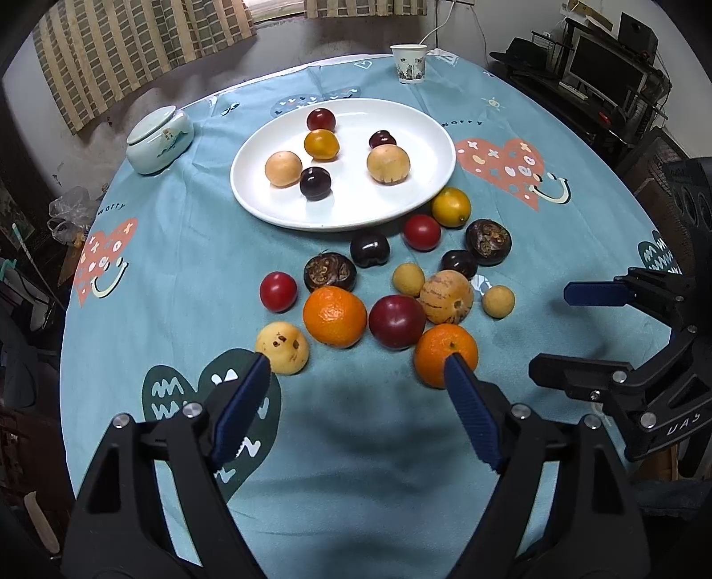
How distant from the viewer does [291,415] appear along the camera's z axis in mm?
176

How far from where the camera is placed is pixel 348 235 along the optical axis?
0.808ft

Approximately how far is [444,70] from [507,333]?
1.984 ft

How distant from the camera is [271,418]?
0.175 meters

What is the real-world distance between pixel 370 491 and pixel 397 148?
30.2 centimetres

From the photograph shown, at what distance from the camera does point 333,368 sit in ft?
0.632

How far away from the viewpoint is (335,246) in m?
0.242

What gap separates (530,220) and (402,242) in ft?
0.501

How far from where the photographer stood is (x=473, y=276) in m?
0.214

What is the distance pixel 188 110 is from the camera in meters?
0.473

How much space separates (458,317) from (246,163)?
0.928 feet

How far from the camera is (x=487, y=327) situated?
201mm

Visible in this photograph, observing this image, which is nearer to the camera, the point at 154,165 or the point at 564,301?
the point at 564,301

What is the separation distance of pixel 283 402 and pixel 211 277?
13.9cm

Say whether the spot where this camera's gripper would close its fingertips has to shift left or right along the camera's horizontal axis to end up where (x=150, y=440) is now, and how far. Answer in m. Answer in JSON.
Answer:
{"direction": "left", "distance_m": 0.065}

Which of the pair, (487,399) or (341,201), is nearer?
(487,399)

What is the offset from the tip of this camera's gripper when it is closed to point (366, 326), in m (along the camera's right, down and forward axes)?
(0.007, -0.005, 0.056)

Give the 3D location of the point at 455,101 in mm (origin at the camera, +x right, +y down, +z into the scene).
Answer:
(175, -319, 381)

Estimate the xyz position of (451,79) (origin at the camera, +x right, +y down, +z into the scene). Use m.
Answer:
(0.203, -0.433, 0.438)

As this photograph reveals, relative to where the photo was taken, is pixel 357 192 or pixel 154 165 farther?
pixel 154 165

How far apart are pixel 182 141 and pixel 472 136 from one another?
459 millimetres

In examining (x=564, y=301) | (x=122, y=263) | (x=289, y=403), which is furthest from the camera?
(x=122, y=263)

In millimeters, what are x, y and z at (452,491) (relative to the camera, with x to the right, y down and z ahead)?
(67, 145, 140)

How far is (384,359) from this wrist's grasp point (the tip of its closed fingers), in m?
0.070

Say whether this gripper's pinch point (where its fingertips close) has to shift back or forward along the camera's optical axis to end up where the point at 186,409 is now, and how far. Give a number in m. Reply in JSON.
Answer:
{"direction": "back", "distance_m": 0.061}

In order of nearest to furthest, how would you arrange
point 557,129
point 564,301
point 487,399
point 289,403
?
point 487,399 < point 289,403 < point 564,301 < point 557,129

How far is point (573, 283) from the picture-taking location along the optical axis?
0.515 feet
